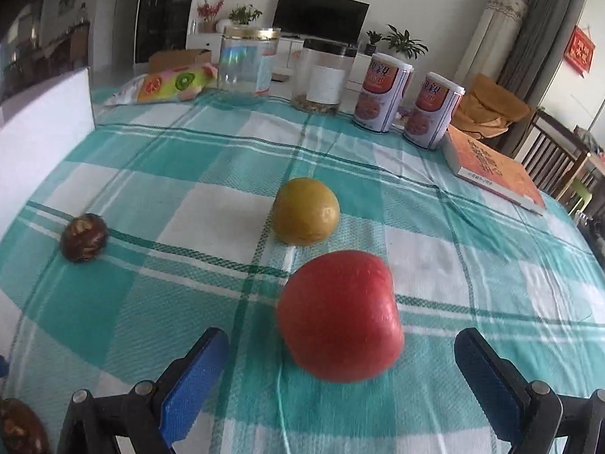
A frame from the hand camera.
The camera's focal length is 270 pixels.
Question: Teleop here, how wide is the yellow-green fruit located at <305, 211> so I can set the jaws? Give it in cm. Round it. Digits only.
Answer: 5

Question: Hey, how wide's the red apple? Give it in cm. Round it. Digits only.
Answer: 6

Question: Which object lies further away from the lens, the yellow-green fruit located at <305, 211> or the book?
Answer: book

